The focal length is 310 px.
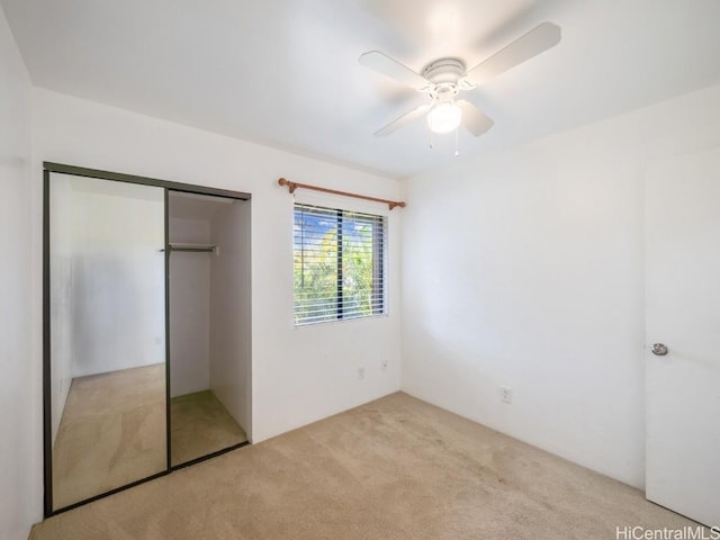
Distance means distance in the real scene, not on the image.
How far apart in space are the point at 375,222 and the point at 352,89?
1.83m

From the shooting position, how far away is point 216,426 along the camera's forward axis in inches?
110

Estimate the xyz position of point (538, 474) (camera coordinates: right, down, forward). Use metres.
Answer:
(1.25, 1.43, 2.18)

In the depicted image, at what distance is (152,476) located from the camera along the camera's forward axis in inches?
83.4

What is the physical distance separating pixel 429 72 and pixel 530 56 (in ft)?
1.69

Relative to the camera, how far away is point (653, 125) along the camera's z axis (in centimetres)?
200

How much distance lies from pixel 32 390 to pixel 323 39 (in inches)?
92.7

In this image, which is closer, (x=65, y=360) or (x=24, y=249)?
(x=24, y=249)

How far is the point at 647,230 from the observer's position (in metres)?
1.98

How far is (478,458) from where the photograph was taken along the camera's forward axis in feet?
7.72

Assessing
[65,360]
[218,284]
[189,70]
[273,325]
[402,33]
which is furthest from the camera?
[218,284]

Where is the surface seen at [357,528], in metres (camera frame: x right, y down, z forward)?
(-0.02, 1.43, 1.72)

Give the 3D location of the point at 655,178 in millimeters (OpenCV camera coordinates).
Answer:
(1848, -574, 1949)

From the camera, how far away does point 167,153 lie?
85.7 inches

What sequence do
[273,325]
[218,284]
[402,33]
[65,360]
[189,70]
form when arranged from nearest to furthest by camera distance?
1. [402,33]
2. [189,70]
3. [65,360]
4. [273,325]
5. [218,284]

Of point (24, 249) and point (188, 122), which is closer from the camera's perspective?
point (24, 249)

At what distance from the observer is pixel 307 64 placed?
1.58 meters

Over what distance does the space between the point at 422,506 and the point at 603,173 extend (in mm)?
2510

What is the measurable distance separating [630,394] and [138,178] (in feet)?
11.7

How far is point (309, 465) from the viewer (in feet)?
7.45

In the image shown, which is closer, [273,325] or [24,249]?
[24,249]

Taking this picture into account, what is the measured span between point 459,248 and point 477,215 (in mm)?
353

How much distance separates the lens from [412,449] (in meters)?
2.46
